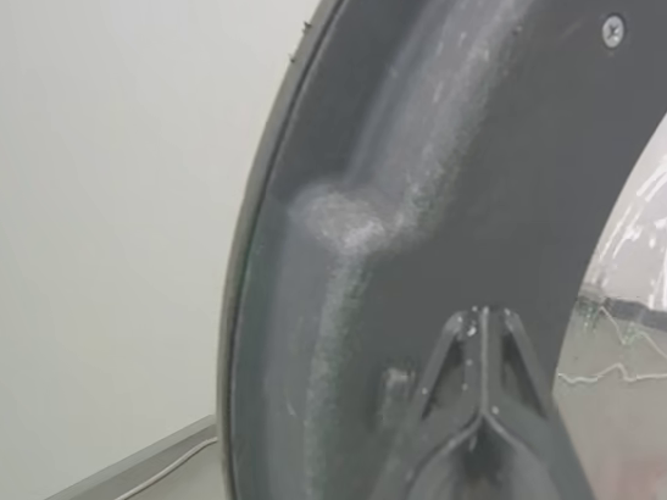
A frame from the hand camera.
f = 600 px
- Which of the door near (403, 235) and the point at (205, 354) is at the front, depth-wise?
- the door near (403, 235)
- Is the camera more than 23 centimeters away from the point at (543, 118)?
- no
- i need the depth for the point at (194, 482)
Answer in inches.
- about 40.2 inches
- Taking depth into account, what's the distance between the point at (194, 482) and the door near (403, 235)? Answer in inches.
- about 39.2 inches
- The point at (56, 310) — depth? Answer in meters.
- about 0.929 meters
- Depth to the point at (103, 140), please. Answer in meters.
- about 0.882 meters
